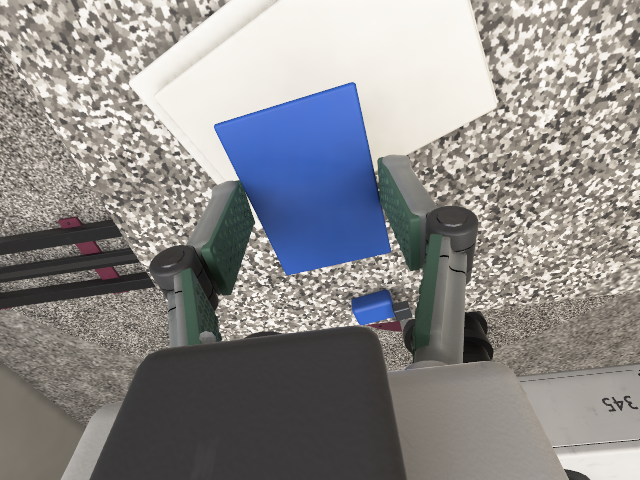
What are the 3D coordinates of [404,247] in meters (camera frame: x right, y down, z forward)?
(0.032, 0.003, 0.132)

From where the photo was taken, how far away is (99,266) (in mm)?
1124

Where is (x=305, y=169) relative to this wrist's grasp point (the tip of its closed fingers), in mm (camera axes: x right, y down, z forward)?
(-3, -14, -2)

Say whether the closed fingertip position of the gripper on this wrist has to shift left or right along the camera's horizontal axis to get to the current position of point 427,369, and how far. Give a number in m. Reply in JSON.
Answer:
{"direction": "right", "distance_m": 0.022}

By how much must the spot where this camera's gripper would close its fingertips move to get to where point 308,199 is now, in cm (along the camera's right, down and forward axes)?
(-0.2, -0.2, 0.7)

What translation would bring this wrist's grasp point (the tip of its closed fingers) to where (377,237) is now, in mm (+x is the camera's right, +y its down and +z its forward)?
(33, 16, 22)

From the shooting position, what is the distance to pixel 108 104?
267 millimetres

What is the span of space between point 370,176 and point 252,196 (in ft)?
0.182

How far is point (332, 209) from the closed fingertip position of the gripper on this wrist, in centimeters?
1.5

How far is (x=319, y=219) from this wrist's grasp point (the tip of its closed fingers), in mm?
17

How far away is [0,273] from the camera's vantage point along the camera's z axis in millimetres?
1134

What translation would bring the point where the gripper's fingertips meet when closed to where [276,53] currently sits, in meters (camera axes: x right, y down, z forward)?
(-0.024, -0.100, 0.062)

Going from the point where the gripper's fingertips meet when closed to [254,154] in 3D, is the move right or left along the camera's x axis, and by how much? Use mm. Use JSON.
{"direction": "left", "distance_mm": 25}

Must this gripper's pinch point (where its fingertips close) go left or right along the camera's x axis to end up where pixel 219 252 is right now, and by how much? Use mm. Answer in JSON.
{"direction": "left", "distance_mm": 34}

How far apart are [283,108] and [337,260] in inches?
3.34

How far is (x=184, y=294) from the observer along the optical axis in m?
0.105

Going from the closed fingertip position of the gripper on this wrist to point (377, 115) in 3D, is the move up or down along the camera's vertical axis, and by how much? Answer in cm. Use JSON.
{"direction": "up", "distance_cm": 7.0}

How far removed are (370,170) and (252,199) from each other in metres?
0.056

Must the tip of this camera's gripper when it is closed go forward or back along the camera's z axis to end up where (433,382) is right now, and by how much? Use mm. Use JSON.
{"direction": "back", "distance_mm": 100}

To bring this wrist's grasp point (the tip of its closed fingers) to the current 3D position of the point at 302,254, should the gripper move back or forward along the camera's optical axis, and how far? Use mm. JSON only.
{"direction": "forward", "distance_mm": 29}
